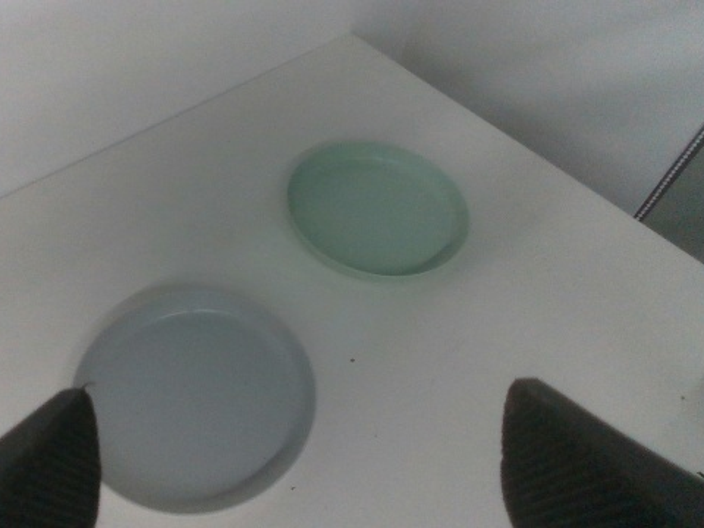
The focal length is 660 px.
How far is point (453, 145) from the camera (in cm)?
76.2
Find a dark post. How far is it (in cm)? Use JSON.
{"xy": [695, 140], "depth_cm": 77.6}
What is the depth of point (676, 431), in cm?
55.5
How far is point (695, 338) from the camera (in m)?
0.618
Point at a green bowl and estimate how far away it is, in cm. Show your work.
Location: (377, 206)
Edges: (289, 179), (463, 237)
Size in pixels = √((463 - 289)² + (237 - 179)²) = 183 px
Real size ≈ 18.5 cm
Distance from the camera = focal length · real size / size in pixels = 660 · 18.5 / 183 = 66.7 cm
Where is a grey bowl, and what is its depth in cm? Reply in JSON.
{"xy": [197, 396], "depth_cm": 52.7}
